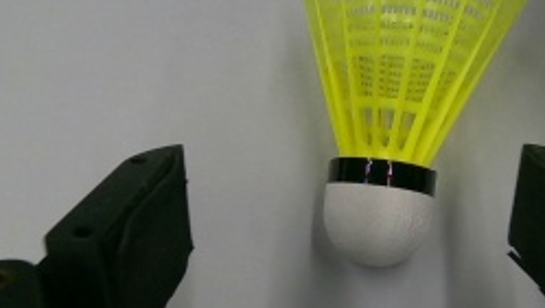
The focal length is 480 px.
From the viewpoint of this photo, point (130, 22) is 188mm away.
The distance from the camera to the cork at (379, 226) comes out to 106mm.
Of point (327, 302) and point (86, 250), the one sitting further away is point (327, 302).
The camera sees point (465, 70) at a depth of 106mm.
